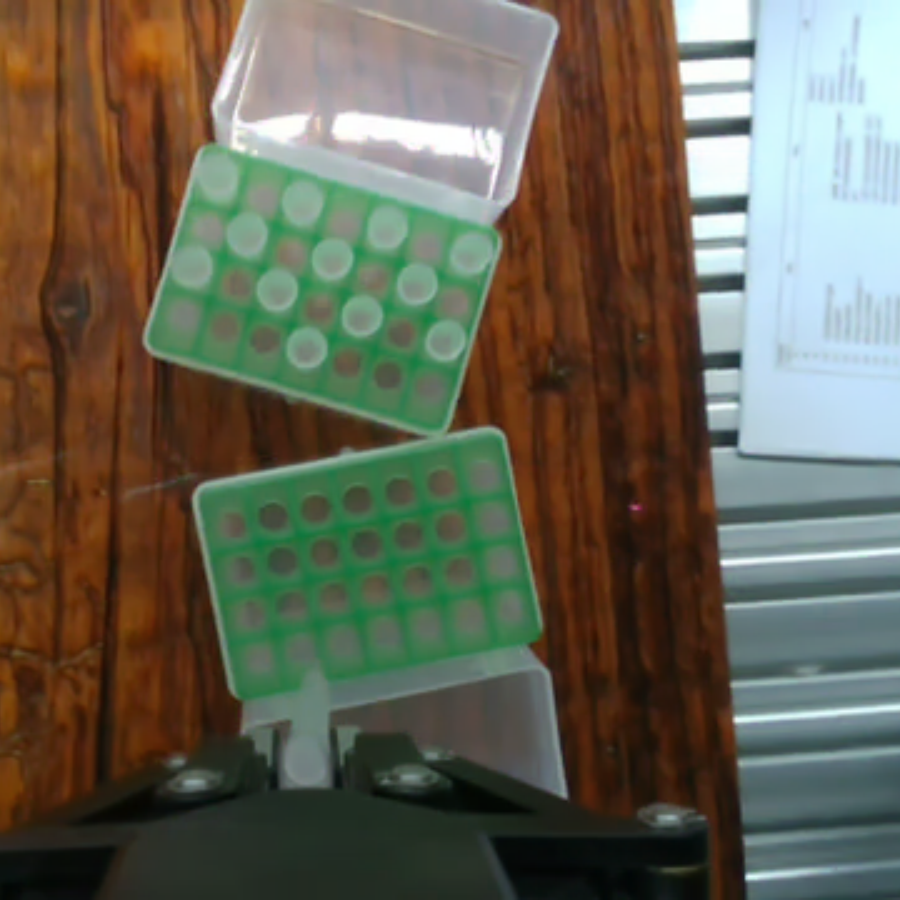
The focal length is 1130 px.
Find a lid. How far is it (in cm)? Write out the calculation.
Location: (376, 88)
Edges: (232, 46), (530, 121)
Size in pixels = sqrt((530 - 232)^2 + (121 - 46)^2) = 307 px
True size ≈ 15.4 cm
Distance = focal length * true size / size in pixels = 1130 * 15.4 / 307 = 56.7 cm
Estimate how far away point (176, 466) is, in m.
0.568
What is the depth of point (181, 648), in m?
0.565
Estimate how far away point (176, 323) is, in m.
0.437
